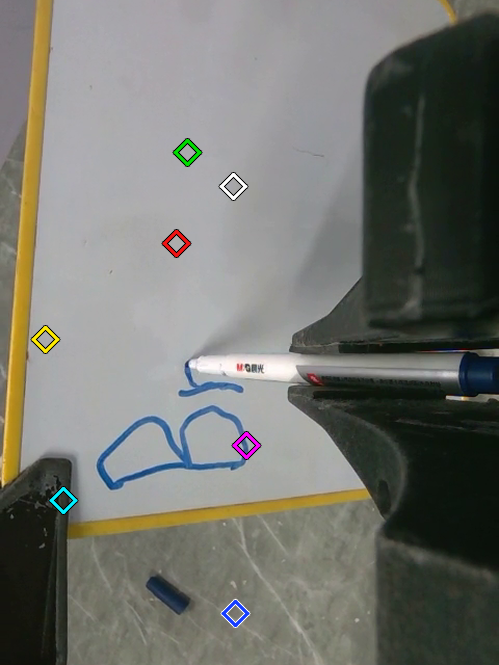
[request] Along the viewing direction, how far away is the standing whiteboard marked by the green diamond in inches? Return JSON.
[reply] {"result_in": 8.6}
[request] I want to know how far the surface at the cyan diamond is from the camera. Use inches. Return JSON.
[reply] {"result_in": 6.7}
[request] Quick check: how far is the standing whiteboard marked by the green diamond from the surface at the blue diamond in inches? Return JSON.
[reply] {"result_in": 14.1}
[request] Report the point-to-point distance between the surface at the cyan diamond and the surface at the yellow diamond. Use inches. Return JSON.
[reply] {"result_in": 2.5}
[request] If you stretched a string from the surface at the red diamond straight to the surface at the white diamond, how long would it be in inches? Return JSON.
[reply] {"result_in": 1.8}
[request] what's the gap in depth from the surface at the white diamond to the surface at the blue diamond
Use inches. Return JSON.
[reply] {"result_in": 5.4}
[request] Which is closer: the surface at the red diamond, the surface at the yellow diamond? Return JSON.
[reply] {"result": "surface at the yellow diamond"}
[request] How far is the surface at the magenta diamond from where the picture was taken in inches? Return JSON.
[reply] {"result_in": 8.7}
